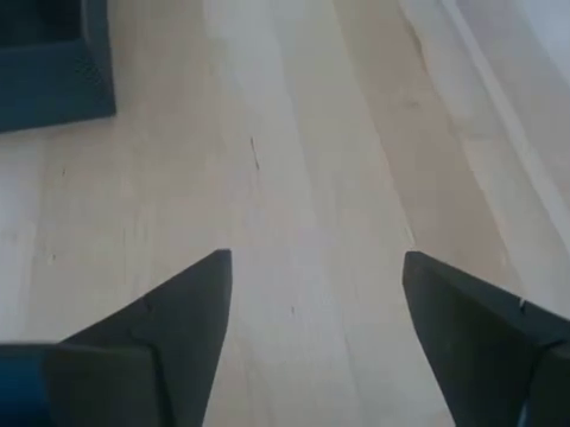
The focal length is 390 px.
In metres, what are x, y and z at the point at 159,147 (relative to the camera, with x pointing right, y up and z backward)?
(-0.070, 0.037, -0.214)

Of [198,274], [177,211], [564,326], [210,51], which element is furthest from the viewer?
[210,51]

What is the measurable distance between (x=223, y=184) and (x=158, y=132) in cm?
5.1

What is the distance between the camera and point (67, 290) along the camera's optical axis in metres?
0.18

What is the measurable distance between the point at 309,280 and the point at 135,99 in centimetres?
14.8

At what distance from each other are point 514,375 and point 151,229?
0.549ft

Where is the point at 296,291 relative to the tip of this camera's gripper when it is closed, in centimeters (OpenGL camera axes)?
(-0.5, -1.9, -7.5)

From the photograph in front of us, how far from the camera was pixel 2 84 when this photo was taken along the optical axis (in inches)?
7.25

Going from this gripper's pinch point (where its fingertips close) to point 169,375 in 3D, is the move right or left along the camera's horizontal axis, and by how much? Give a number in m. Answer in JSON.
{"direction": "left", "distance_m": 0.031}

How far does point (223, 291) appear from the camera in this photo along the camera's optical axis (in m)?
0.11

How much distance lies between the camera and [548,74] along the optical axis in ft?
0.87

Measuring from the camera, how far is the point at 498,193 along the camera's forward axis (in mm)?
218

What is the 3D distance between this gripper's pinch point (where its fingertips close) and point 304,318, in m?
0.08

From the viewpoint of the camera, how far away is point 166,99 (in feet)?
0.76

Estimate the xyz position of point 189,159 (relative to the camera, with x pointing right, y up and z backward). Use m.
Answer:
(-0.053, 0.030, -0.213)

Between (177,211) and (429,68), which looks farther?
(429,68)

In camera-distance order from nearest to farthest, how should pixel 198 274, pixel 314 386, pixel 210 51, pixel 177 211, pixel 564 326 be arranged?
pixel 564 326 → pixel 198 274 → pixel 314 386 → pixel 177 211 → pixel 210 51

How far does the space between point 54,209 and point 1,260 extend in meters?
0.03

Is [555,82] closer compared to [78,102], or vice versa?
[78,102]

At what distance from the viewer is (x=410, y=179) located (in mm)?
218

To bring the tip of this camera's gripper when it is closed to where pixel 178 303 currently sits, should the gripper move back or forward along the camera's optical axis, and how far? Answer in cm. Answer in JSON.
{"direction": "back", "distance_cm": 3.5}

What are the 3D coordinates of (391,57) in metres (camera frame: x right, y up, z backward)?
(0.072, 0.106, -0.261)

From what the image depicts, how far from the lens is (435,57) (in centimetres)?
26.4

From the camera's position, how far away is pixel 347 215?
0.20 metres

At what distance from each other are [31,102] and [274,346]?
0.572 feet

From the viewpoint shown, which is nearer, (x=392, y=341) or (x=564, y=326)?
(x=564, y=326)

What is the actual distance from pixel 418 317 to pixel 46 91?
0.20m
